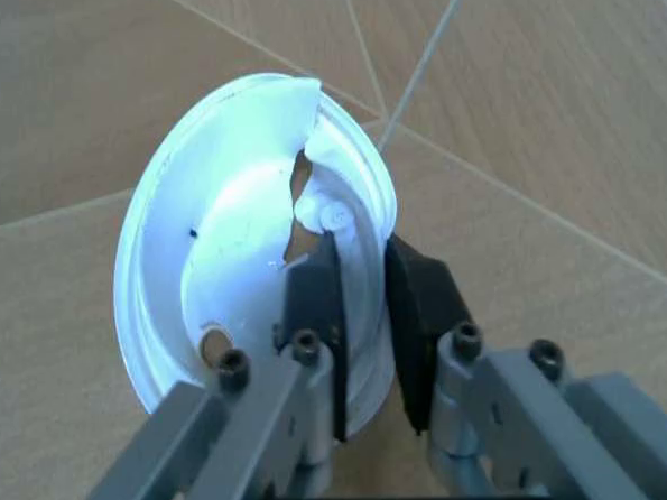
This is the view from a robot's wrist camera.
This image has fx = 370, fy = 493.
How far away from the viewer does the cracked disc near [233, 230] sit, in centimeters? 13.8 cm.
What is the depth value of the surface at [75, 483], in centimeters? The surface at [75, 483] sits about 10.8 cm away.
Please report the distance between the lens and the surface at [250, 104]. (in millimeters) 135 mm.
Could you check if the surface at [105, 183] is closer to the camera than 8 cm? No.
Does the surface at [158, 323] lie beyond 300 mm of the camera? No.
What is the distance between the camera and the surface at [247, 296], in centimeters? Its depth is about 13.2 cm.
